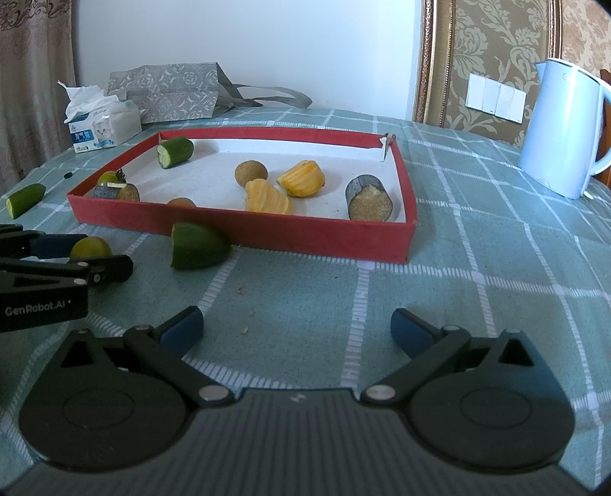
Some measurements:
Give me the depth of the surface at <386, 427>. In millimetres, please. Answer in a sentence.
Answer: In this image, the depth of the surface at <386, 427> is roughly 45 mm.
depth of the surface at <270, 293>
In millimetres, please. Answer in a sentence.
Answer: The surface at <270, 293> lies at roughly 173 mm from the camera.
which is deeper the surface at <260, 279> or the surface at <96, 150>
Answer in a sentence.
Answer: Depth comparison of the surface at <260, 279> and the surface at <96, 150>: the farther is the surface at <96, 150>.
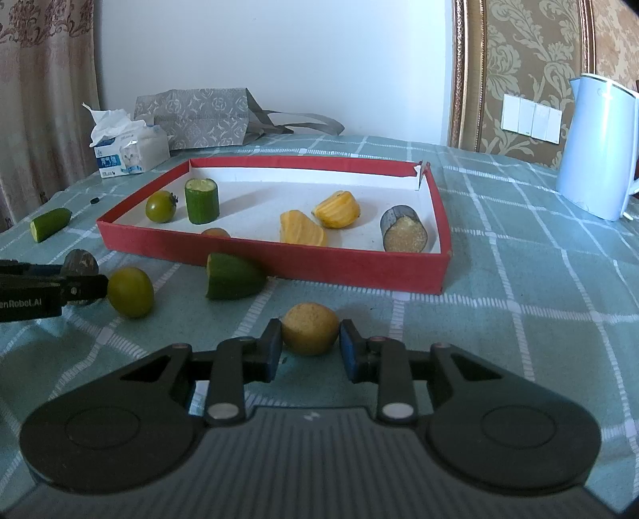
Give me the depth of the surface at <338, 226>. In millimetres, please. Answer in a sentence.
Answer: In this image, the depth of the surface at <338, 226> is roughly 266 mm.
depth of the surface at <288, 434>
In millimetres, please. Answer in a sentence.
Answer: The surface at <288, 434> lies at roughly 50 mm from the camera.
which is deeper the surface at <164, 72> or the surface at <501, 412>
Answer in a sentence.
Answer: Depth comparison of the surface at <164, 72> and the surface at <501, 412>: the farther is the surface at <164, 72>.
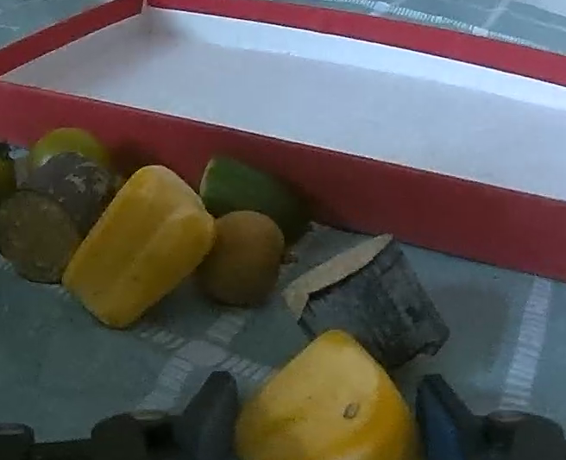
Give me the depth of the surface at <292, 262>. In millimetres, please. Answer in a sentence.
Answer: In this image, the depth of the surface at <292, 262> is roughly 231 mm.
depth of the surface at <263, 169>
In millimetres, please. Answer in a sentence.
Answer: The surface at <263, 169> lies at roughly 242 mm from the camera.
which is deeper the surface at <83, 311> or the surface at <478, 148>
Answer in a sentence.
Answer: Depth comparison of the surface at <83, 311> and the surface at <478, 148>: the farther is the surface at <478, 148>.
